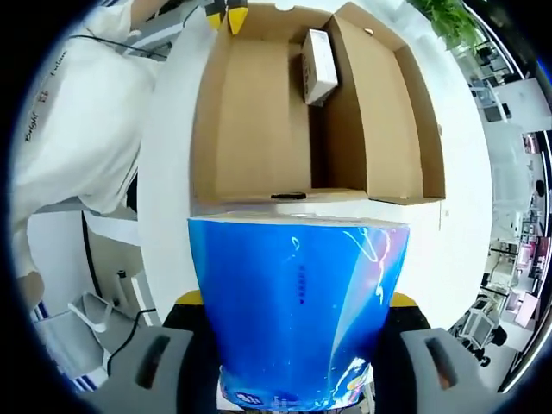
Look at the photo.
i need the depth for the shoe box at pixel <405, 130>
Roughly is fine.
Approximately 20 centimeters.
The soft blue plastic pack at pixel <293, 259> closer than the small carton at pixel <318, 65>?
Yes.
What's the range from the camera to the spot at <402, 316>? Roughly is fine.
Approximately 7 centimeters.
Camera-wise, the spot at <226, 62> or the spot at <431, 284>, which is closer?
The spot at <226, 62>.
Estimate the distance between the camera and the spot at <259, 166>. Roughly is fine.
Approximately 22 centimeters.
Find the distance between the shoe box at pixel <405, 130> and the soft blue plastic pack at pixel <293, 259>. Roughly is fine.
Approximately 25 centimeters.
